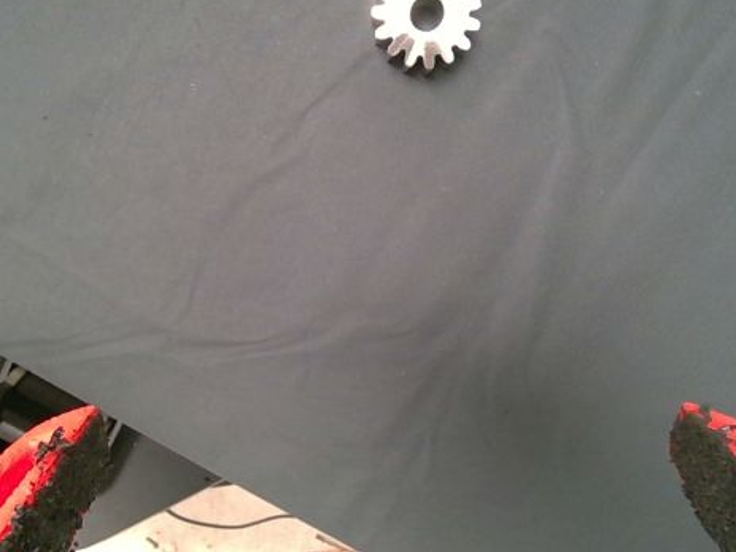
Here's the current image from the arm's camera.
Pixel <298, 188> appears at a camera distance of 33 cm.
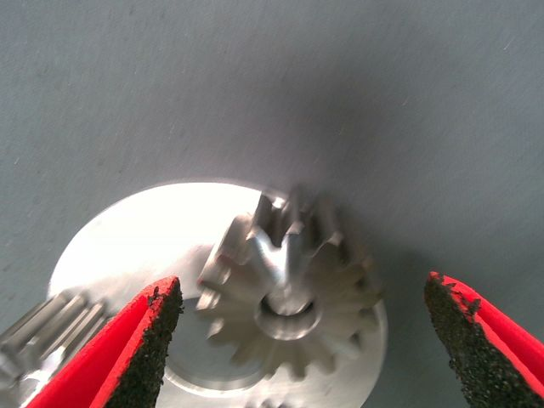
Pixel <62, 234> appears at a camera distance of 12 cm.
